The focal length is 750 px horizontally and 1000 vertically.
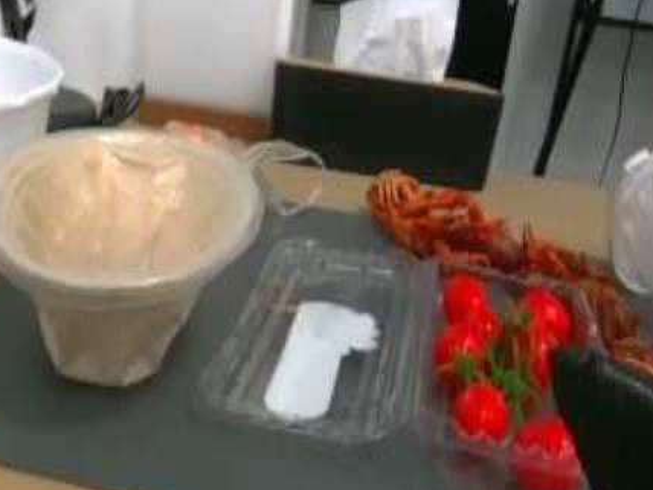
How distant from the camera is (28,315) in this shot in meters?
0.44

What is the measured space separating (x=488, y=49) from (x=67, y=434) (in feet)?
8.39

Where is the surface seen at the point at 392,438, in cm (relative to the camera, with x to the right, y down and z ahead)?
(3.3, 7.6, 39.8)

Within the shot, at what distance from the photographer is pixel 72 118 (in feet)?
2.42

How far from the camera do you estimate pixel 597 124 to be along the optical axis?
2820 millimetres

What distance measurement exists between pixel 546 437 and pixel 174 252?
0.22 metres

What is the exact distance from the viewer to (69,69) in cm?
89.8

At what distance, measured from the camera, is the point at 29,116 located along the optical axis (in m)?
0.47

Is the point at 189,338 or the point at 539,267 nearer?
the point at 189,338

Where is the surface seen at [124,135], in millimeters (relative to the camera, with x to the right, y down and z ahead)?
(-139, -57, 505)

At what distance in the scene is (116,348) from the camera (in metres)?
0.37

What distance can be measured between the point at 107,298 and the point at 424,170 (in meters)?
0.54

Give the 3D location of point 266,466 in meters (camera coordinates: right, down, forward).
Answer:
(-0.029, 0.081, 0.359)

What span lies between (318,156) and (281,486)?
477 millimetres

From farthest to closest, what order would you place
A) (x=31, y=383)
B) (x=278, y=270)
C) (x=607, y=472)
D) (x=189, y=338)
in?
1. (x=278, y=270)
2. (x=189, y=338)
3. (x=31, y=383)
4. (x=607, y=472)

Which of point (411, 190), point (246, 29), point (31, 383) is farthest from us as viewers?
point (246, 29)

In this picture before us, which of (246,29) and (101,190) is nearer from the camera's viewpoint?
(101,190)

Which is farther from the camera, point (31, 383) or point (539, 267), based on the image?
point (539, 267)

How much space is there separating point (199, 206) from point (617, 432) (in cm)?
38.6

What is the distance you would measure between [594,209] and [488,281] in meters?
0.34

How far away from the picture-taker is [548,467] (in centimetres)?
35.7

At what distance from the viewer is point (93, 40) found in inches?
35.12

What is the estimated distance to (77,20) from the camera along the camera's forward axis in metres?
0.89
